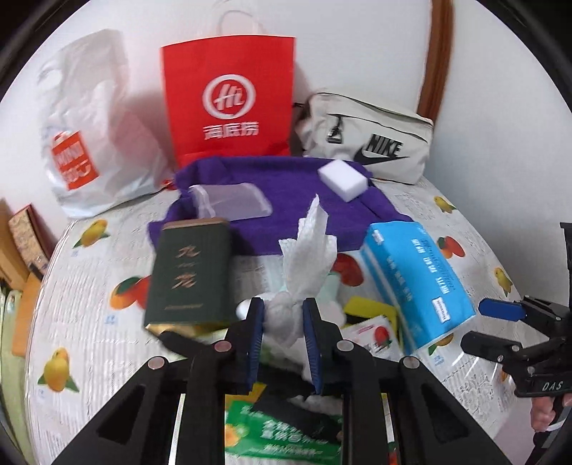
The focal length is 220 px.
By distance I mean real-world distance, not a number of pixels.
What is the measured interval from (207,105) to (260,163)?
0.151 meters

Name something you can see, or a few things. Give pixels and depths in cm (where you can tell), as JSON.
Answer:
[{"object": "crumpled white paper tissue", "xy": [307, 247], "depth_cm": 14.1}, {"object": "fruit-print tablecloth", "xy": [97, 322]}]

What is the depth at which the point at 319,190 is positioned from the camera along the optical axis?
38.0 cm

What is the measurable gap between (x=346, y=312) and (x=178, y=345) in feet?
0.508

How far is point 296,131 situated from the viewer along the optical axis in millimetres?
421

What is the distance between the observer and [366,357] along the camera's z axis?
0.219ft

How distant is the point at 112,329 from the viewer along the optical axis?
18.6cm

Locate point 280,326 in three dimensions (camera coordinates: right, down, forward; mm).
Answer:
(-1, 43, 117)

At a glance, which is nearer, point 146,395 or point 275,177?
point 146,395

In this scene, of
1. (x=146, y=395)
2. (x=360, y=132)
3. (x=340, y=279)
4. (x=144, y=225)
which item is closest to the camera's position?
(x=146, y=395)

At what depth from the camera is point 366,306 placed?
211 millimetres

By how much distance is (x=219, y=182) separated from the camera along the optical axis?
378 mm

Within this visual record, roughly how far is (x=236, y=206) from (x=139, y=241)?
0.159m

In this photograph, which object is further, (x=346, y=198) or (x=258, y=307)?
(x=346, y=198)

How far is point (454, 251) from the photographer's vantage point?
0.311 metres

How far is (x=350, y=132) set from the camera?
1.275ft

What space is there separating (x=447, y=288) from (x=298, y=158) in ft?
1.108

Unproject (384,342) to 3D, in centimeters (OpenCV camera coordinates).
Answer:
(9.0, 8.3, 16.7)
